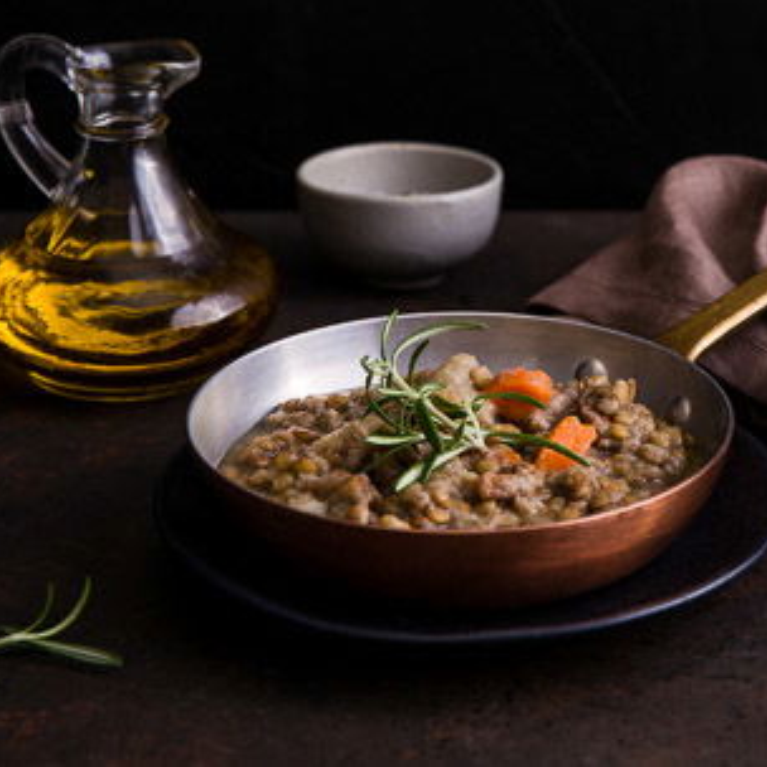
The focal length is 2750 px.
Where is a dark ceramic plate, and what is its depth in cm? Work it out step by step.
Pixel: (422, 626)
Edges: (195, 571), (765, 551)
Span in pixels = √((765 − 195)² + (571 − 551)²) = 570 px
True span ≈ 17.4 cm
Distance = focal length × true span / span in pixels = 2750 × 17.4 / 570 = 83.9 cm
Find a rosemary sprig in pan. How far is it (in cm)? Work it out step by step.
Pixel: (432, 409)
Edges: (364, 369), (584, 462)
Span in pixels = √((584 − 364)² + (462 − 369)²) = 239 px
True span ≈ 7.4 cm
Distance = focal length × true span / span in pixels = 2750 × 7.4 / 239 = 85.1 cm
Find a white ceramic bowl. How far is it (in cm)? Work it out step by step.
Pixel: (399, 208)
Edges: (301, 208), (498, 208)
Span in pixels = 498 − 301 = 197 px
True span ≈ 7.9 cm
Distance = focal length × true span / span in pixels = 2750 × 7.9 / 197 = 110.3 cm
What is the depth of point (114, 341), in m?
0.97
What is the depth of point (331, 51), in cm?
121.9
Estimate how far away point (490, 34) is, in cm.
122.4
